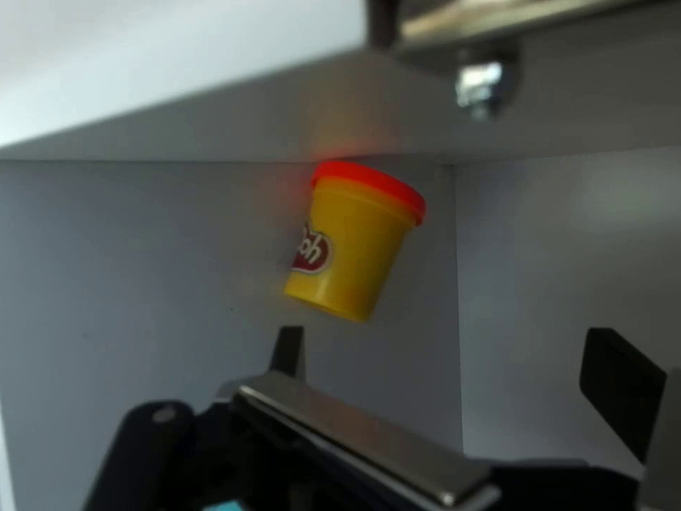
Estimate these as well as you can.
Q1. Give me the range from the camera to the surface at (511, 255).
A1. Roughly 31.1cm

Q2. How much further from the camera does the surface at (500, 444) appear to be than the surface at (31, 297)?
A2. Roughly 19.7cm

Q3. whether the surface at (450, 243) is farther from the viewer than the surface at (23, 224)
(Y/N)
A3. Y

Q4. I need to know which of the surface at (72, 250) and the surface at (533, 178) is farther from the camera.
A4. The surface at (533, 178)

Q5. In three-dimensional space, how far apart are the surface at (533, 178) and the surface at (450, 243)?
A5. Roughly 6.5cm

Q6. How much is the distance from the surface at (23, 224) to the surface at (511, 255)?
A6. Roughly 25.3cm

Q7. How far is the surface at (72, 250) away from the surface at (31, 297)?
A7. Roughly 1.7cm

